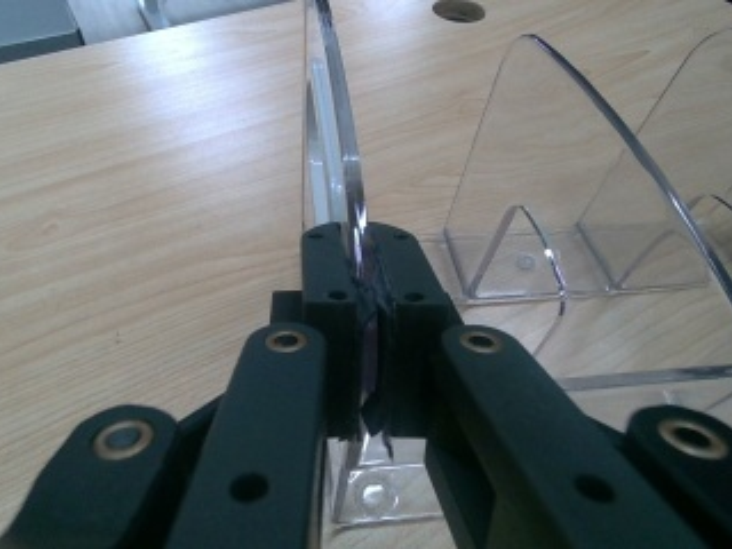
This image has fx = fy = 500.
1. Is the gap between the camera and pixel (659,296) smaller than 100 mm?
no
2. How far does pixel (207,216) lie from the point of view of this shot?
Maybe 280 mm.
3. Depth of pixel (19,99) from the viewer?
Roughly 334 mm from the viewpoint.
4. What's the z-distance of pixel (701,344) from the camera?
Looks like 256 mm.
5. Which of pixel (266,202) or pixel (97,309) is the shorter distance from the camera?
Pixel (97,309) is closer to the camera.
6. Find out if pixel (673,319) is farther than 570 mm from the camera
no
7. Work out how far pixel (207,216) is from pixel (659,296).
approx 248 mm
